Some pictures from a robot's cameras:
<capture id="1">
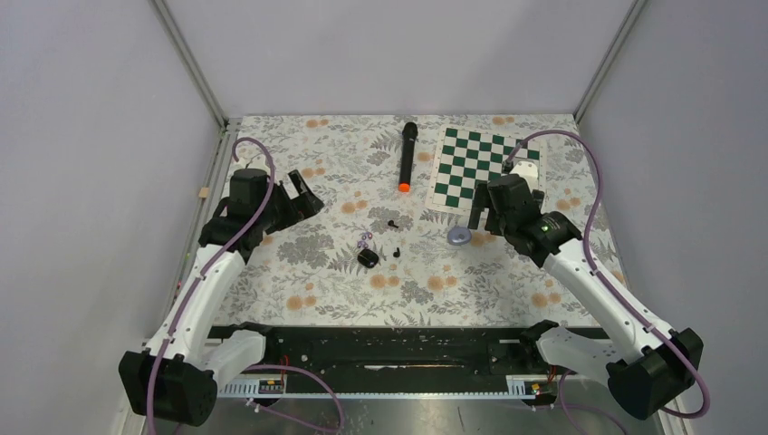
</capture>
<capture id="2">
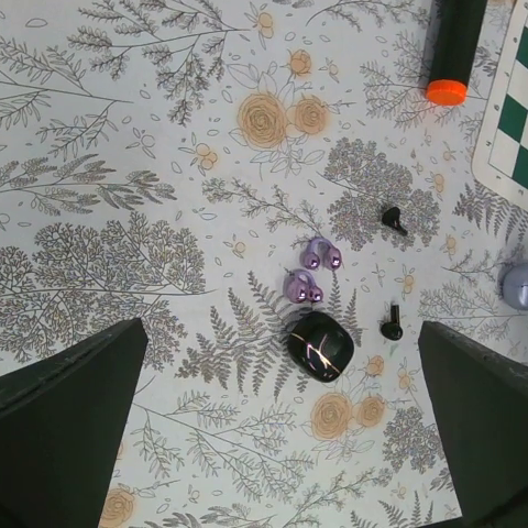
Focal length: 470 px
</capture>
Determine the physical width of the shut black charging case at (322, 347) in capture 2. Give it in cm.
5.1 cm
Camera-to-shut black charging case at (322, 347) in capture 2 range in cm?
35.0 cm
